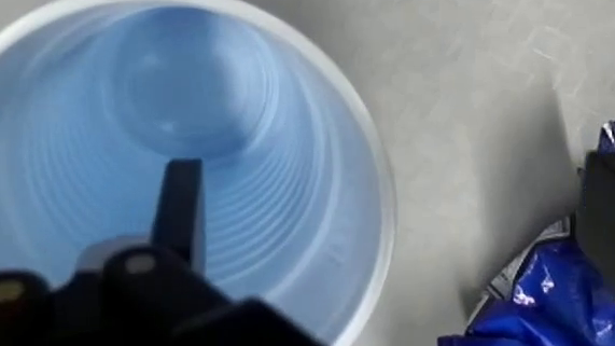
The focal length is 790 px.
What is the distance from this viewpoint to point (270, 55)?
0.842ft

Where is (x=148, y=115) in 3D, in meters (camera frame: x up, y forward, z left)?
(0.019, 0.260, 0.054)

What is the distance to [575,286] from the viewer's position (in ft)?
0.85

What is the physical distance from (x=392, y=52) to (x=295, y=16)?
0.04m

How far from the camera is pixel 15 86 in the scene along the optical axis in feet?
0.54

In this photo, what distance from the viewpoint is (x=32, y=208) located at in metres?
0.19

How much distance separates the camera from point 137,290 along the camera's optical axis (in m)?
0.11

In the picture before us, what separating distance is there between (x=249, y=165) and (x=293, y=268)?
0.207ft

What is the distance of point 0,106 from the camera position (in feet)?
0.54

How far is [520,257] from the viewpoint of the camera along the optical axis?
28.0 cm

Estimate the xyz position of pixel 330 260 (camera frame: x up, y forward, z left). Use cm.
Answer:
(-2.0, 18.9, -0.5)

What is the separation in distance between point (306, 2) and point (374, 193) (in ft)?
0.36

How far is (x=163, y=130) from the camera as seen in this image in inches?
10.33

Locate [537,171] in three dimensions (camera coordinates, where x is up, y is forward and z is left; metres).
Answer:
(0.001, 0.283, -0.080)

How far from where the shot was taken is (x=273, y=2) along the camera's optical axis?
0.26m
